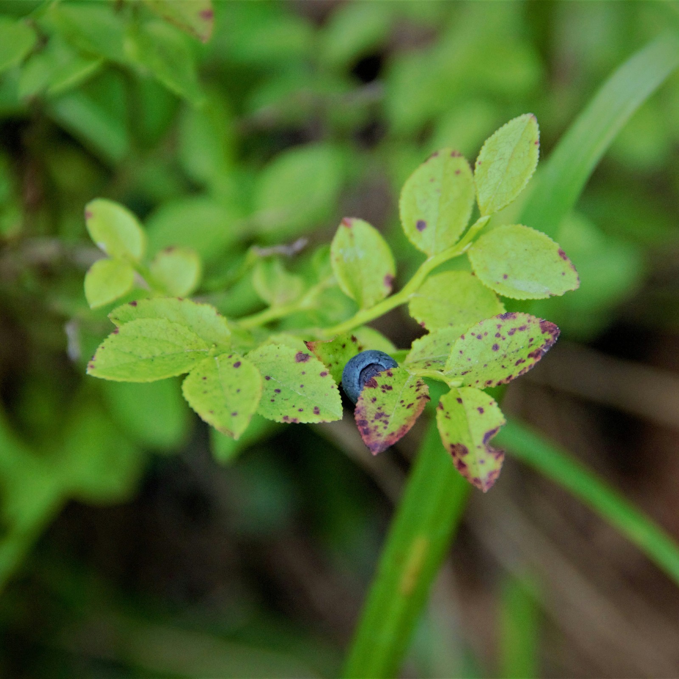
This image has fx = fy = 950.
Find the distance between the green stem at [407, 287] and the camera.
127 millimetres
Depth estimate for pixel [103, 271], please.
134 millimetres
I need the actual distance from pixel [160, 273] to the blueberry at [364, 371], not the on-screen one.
45 millimetres
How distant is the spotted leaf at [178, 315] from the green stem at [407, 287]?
31 millimetres
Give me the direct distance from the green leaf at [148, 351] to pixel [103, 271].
24 millimetres
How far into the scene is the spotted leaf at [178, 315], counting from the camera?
121 millimetres
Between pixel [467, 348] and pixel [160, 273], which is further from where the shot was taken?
pixel [160, 273]
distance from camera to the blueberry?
117 millimetres
